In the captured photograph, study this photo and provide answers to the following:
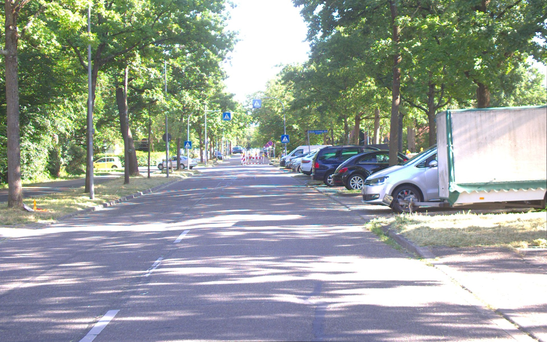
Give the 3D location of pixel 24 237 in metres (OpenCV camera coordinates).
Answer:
(-5.15, 1.44, 20.33)

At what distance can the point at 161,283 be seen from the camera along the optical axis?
38.9 feet

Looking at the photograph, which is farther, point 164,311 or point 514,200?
point 514,200

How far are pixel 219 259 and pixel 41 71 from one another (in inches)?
1075

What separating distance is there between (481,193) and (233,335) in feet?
41.5

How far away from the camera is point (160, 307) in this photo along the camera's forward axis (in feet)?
32.9

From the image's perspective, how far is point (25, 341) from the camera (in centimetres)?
846

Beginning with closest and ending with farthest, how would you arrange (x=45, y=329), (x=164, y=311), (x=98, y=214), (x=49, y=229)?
(x=45, y=329) → (x=164, y=311) → (x=49, y=229) → (x=98, y=214)

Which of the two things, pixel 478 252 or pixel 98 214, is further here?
pixel 98 214

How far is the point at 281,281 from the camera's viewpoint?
38.5 ft

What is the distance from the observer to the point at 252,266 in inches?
524

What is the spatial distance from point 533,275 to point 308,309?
3660mm

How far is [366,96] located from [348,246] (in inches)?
1202

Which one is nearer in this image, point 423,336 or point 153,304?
point 423,336

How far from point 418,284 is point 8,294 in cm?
487

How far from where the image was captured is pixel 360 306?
32.3ft

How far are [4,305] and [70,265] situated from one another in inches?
159

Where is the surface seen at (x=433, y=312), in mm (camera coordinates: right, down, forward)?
(1583, 1407, 9533)

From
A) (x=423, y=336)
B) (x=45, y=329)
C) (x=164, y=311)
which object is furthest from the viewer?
(x=164, y=311)

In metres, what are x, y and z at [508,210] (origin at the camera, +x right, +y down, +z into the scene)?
(4.93, 0.89, 20.38)

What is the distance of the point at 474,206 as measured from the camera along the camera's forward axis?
66.3ft

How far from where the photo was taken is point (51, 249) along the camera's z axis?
17.4 meters

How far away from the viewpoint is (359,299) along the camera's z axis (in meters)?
10.4
